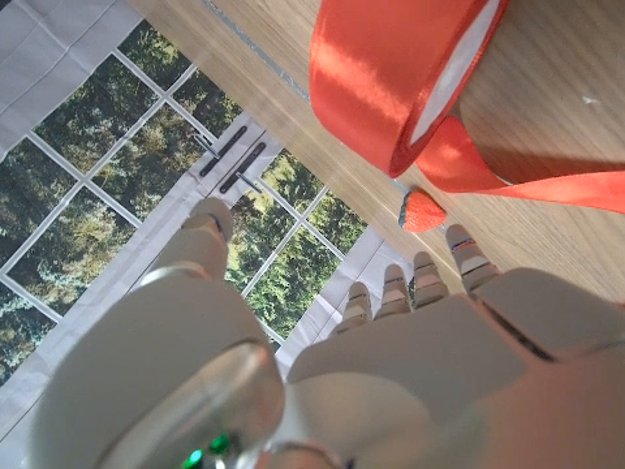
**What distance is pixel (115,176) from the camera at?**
56.5 centimeters.

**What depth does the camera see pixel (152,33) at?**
59.3 centimeters.

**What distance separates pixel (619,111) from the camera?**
11.8 centimeters.

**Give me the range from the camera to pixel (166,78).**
58.9 centimeters.

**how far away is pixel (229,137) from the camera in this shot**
59.3 centimeters.

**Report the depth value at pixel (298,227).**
59.8 centimeters.

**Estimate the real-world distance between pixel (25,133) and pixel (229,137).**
33.6 centimeters.

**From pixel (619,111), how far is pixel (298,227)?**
50.8 centimeters.

